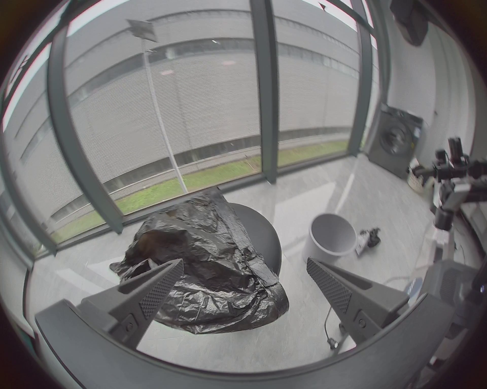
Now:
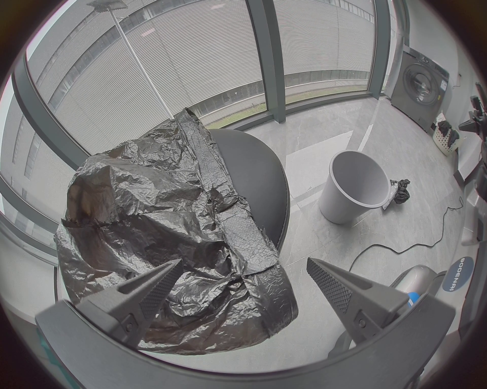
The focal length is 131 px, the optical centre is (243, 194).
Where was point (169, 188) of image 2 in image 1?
[222, 247]
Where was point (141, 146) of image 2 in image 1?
[189, 212]
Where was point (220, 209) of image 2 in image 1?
[249, 259]
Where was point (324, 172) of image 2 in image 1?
[306, 228]
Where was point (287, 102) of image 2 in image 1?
[279, 164]
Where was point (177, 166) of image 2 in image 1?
[216, 230]
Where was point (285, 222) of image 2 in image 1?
[280, 266]
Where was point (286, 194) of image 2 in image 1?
[280, 251]
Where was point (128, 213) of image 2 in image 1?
[201, 259]
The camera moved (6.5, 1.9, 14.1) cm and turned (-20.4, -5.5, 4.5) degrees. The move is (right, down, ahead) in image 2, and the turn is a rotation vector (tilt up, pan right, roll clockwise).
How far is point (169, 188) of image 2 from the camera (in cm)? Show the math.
Match in image 1: (222, 247)
Lens distortion: too large to triangulate
Estimated depth ≈ 12.2 cm
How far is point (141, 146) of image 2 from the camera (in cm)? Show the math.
Match in image 1: (189, 212)
Lens distortion: too large to triangulate
Estimated depth ≈ 16.9 cm
